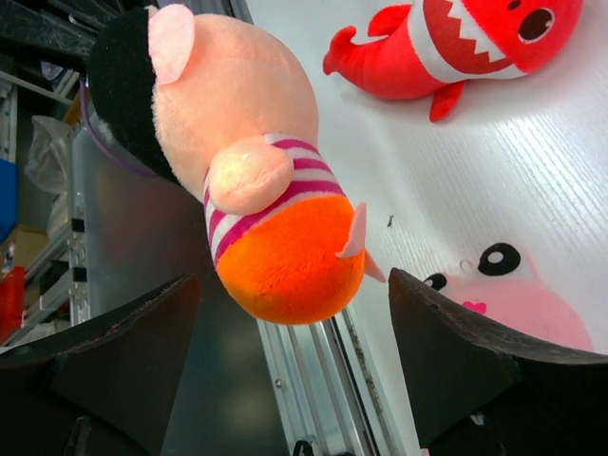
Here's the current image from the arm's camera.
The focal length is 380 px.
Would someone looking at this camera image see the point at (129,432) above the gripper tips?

no

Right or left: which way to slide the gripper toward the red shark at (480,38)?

right

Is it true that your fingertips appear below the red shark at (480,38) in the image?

yes

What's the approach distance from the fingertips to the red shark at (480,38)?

8.1 in

